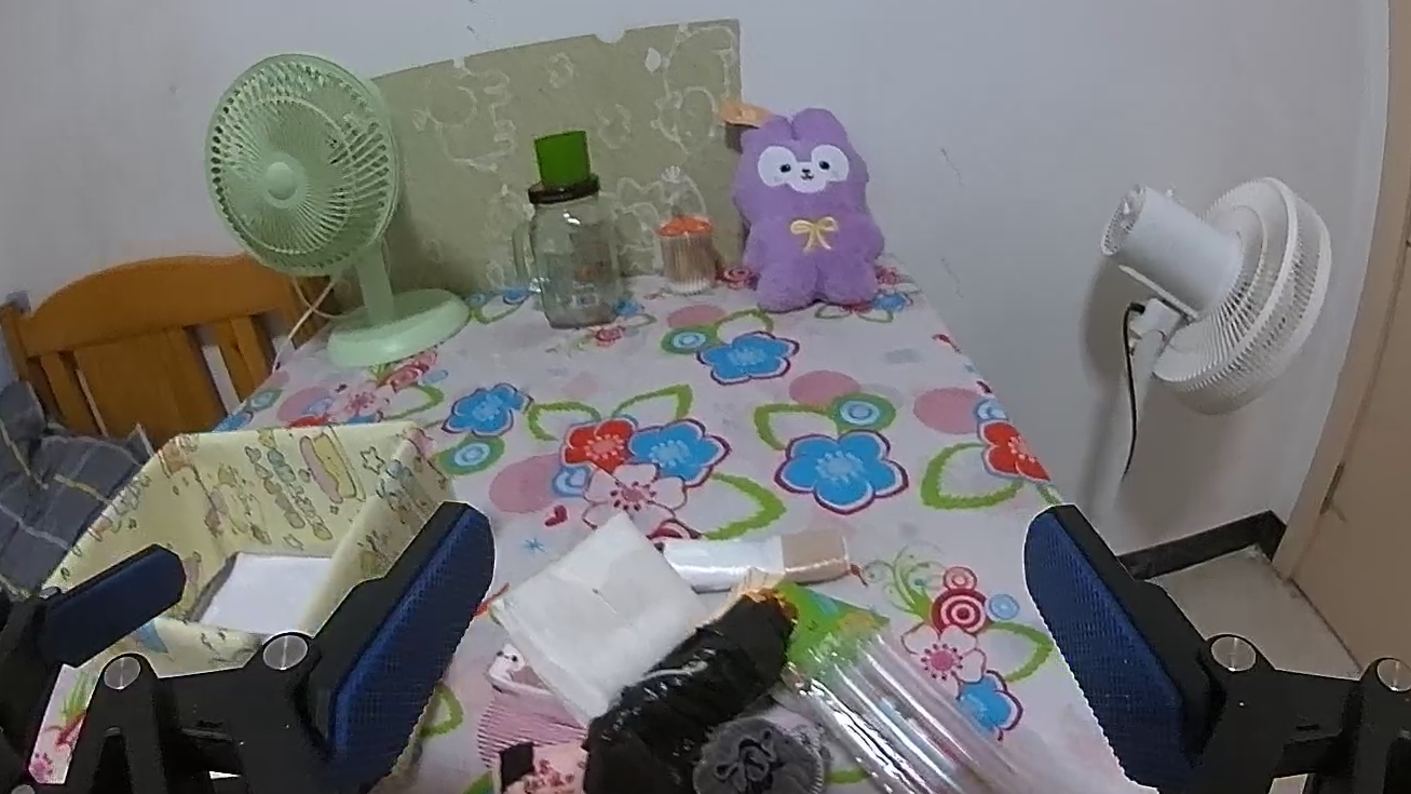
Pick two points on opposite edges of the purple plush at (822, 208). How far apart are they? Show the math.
Actual size ≈ 11.7 cm
Edges: (746, 219), (865, 202)
Size in pixels = √((865 − 746)² + (219 − 202)²) = 120 px
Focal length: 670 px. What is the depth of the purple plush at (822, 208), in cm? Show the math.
Distance = focal length × actual size ÷ size in pixels = 670 × 11.7 ÷ 120 = 65.3 cm
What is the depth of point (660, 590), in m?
0.271
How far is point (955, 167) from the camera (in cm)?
73.8
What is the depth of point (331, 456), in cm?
29.6
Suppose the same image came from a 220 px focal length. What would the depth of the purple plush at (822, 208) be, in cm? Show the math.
Distance = focal length × actual size ÷ size in pixels = 220 × 11.7 ÷ 120 = 21.4 cm
